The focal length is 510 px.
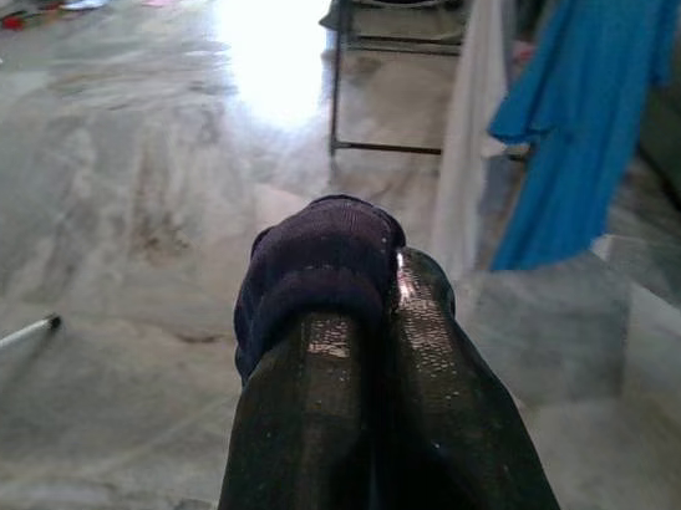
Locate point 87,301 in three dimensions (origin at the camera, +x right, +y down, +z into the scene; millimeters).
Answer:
(-527, 98, 1049)

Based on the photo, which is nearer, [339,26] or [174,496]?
[174,496]

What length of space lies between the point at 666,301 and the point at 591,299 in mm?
166

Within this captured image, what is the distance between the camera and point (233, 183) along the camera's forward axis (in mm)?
1347

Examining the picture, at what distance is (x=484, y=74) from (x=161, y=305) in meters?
0.756

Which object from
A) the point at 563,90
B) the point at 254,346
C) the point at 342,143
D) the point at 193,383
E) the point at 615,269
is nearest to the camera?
the point at 254,346

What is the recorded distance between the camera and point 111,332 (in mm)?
1000

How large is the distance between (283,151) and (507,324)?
0.783 meters

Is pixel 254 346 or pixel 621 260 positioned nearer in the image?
pixel 254 346

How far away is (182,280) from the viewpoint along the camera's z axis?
1100 millimetres

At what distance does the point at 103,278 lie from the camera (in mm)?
1094

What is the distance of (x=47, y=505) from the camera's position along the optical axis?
0.803 meters

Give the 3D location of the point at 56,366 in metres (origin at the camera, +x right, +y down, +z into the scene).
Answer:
(-0.534, 0.210, 0.946)

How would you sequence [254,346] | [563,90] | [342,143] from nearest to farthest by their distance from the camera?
[254,346] < [563,90] < [342,143]

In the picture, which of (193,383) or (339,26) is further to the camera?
(339,26)

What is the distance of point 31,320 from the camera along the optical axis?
3.323ft

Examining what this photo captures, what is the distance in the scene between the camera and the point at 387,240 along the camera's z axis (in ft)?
0.252

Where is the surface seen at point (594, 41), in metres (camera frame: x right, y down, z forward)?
(0.371, -0.312, 0.750)

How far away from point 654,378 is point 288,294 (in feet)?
3.717

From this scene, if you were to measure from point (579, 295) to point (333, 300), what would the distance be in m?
1.185

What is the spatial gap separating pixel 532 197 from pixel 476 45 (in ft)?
0.951

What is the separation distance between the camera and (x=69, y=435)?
0.867m

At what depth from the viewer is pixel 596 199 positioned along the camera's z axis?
1.030 meters
